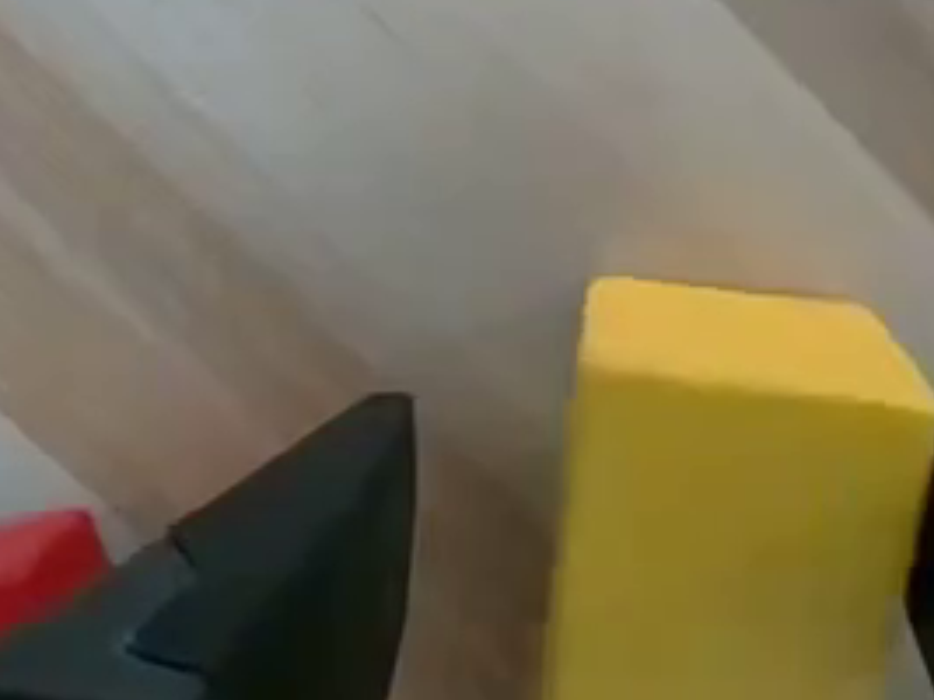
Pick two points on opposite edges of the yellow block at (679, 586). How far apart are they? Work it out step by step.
Physical size ≈ 2.8 cm
Edge pixels: (552, 572), (896, 612)
Size in the image = √((896 - 552)² + (612 - 572)²) = 346 px
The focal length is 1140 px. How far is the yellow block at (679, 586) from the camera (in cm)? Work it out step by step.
Distance = focal length × physical size / size in the image = 1140 × 2.8 / 346 = 9.2 cm
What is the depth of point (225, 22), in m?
0.11
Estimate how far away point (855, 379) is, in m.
0.09
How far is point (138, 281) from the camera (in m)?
0.12
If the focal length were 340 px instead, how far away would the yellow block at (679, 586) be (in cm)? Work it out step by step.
Distance = focal length × physical size / size in the image = 340 × 2.8 / 346 = 2.8 cm
